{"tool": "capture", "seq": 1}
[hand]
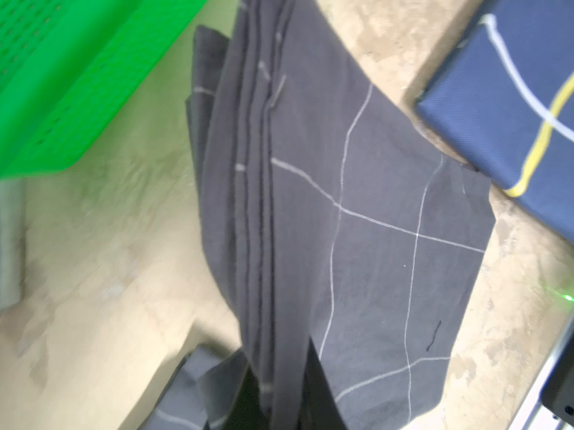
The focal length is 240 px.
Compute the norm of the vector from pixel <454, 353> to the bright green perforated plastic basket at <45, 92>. A straight line from pixel <454, 353> to the bright green perforated plastic basket at <45, 92> would be 31.3 cm long.
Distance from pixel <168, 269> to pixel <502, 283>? The estimated distance from pixel <168, 269> to pixel <502, 283> is 28.4 cm.
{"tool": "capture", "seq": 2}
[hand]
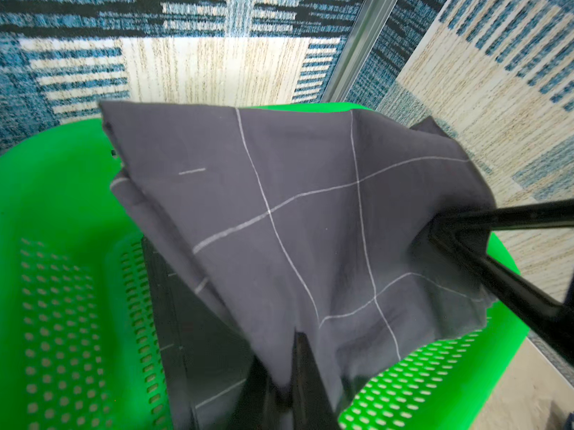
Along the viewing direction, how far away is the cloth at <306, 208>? Looking through the camera, the cloth at <306, 208> is about 13.0 cm away.
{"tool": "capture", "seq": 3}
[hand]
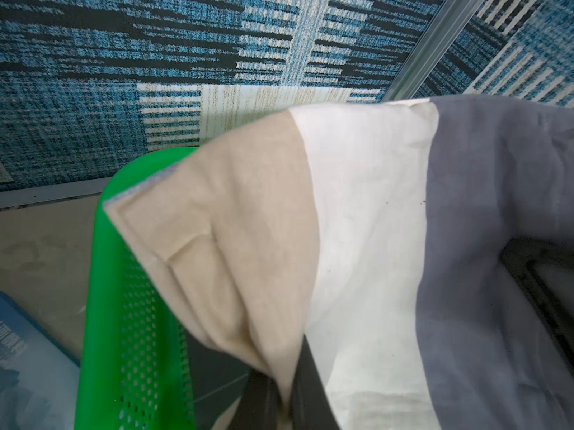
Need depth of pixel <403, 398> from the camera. The camera sees pixel <403, 398> at a depth of 15.1 cm.
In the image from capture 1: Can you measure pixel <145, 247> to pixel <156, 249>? Pixel <156, 249> lies at a distance from pixel <145, 247> of about 0.8 cm.
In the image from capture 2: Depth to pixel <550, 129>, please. The distance from the camera to pixel <550, 129> is 28.9 cm.
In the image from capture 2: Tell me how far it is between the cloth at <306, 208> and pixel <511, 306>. Straight-line distance, the cloth at <306, 208> to pixel <511, 306>: 10.8 cm.
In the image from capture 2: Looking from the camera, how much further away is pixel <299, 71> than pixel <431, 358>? Behind pixel <431, 358>, at a greater camera distance, sits pixel <299, 71>, by 18.1 cm.
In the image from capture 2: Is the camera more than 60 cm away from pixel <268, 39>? nope
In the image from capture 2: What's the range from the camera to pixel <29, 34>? The camera is separated from pixel <29, 34> by 16.7 cm.
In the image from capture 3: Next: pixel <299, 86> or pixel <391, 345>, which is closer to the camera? Of the two, pixel <299, 86> and pixel <391, 345>, the one nearest the camera is pixel <391, 345>.
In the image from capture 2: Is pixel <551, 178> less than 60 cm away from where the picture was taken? yep
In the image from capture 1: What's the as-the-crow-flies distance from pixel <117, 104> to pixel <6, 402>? The distance separating pixel <117, 104> and pixel <6, 402> is roughly 21.9 cm.
